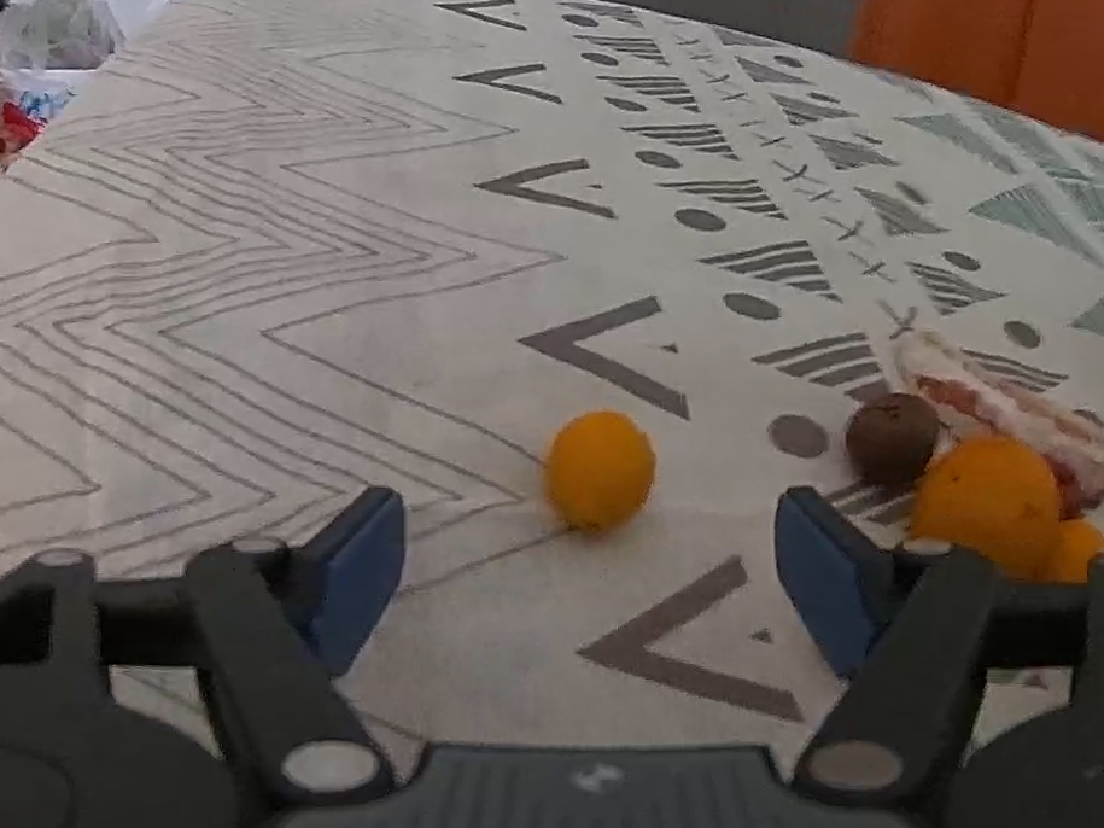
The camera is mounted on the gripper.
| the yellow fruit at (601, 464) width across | 0.023 meters |
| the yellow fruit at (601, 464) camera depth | 0.184 meters |
